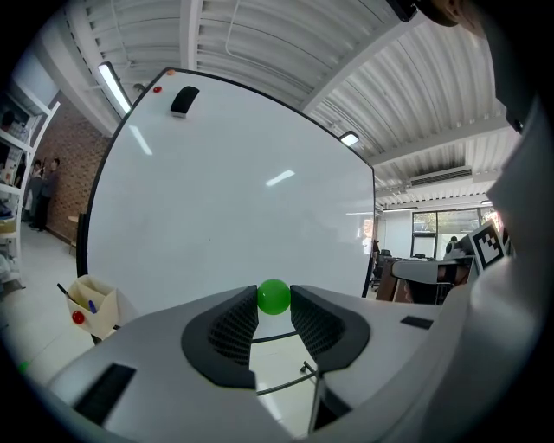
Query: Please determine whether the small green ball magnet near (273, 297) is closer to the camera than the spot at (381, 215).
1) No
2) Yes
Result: 2
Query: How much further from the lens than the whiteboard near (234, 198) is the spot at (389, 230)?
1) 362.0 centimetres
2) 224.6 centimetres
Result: 1
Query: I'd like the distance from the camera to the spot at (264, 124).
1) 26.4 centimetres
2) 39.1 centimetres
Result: 2
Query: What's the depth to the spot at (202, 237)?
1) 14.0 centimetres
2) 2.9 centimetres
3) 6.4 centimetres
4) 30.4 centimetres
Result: 4
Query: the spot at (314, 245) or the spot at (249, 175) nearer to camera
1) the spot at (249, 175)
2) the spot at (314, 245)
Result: 1
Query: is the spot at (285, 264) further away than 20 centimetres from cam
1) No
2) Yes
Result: 2
